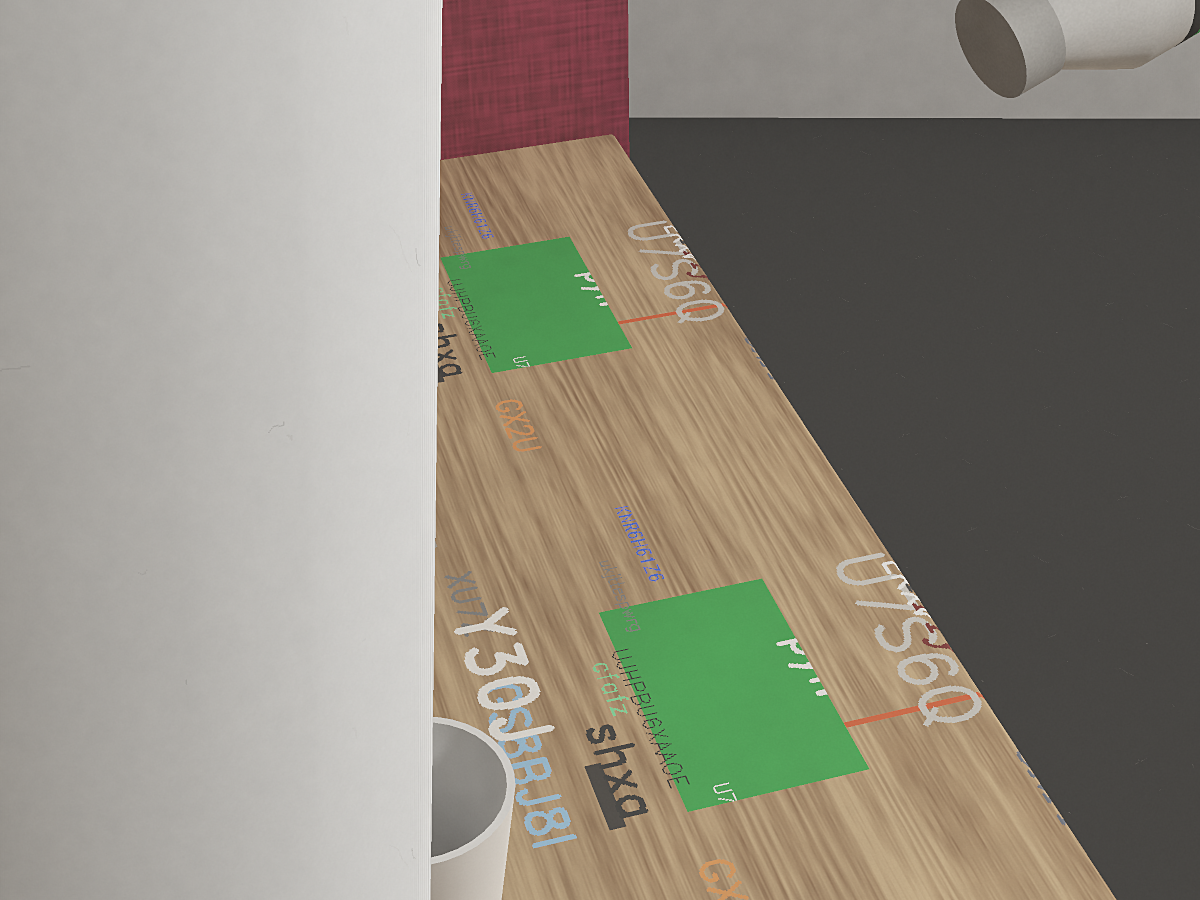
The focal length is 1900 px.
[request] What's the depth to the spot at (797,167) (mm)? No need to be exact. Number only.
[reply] 3175
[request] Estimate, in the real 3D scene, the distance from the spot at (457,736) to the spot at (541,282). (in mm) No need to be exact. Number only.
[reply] 456
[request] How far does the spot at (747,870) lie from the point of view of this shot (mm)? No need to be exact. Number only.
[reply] 750
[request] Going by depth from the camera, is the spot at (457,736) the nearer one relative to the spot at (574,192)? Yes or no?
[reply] yes
